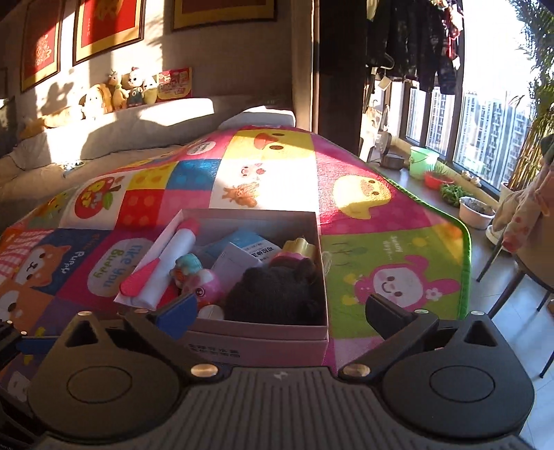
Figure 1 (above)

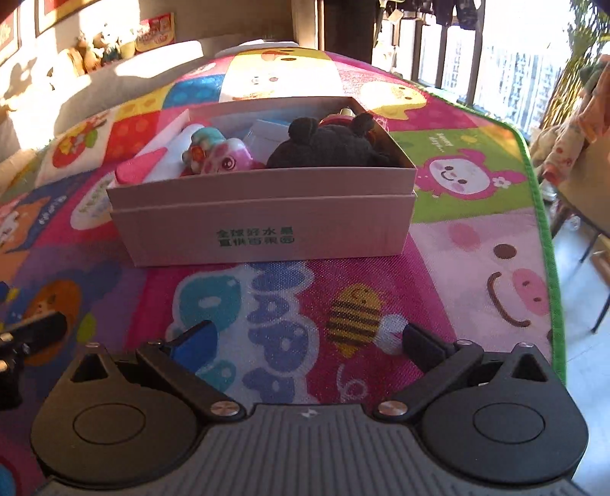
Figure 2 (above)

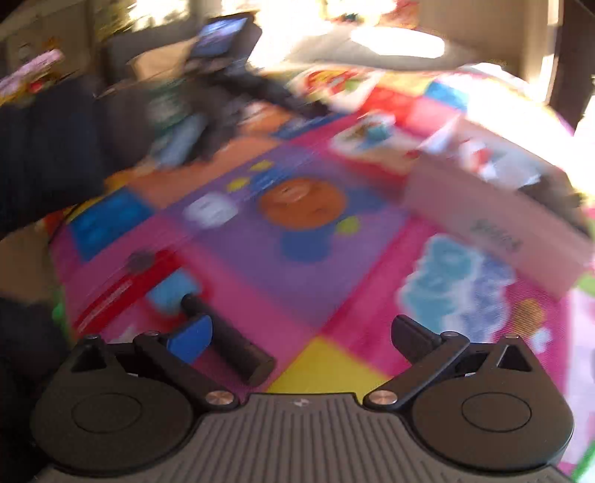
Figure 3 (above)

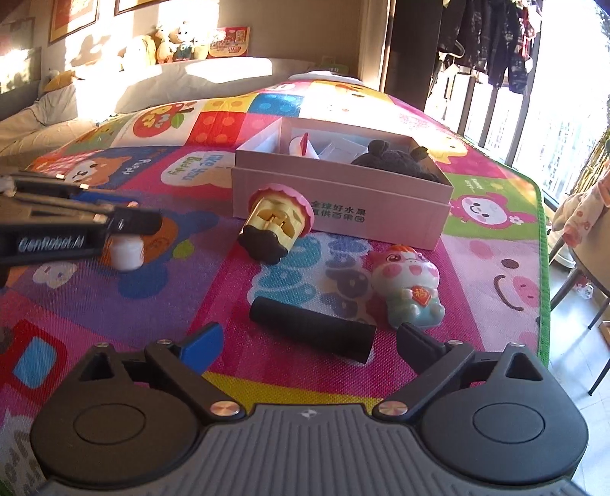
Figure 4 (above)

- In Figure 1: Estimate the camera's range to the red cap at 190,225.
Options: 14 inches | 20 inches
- 14 inches
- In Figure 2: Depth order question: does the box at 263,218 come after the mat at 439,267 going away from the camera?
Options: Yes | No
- No
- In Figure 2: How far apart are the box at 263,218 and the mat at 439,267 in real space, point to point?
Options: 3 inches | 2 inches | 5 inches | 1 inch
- 5 inches
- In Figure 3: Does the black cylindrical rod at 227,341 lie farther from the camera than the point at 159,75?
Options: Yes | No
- No
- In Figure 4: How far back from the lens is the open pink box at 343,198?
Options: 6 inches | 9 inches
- 9 inches
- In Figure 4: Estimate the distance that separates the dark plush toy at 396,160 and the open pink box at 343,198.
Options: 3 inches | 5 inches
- 3 inches
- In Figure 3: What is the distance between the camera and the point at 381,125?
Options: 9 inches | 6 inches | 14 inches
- 14 inches
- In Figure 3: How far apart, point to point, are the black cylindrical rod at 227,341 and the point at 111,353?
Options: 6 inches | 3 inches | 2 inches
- 3 inches
